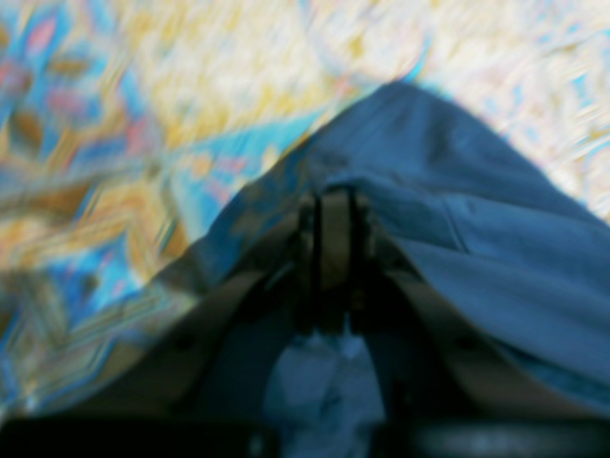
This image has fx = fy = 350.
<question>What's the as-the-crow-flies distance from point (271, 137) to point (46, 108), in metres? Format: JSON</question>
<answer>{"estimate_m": 0.096}</answer>
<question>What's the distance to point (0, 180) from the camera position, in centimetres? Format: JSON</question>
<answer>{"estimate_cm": 14.6}</answer>
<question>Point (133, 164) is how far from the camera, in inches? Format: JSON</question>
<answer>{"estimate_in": 6.3}</answer>
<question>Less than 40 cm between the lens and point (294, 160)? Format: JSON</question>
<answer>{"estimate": true}</answer>
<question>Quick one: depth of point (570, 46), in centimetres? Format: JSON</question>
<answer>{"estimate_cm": 26.3}</answer>
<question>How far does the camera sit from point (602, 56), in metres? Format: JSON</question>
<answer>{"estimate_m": 0.277}</answer>
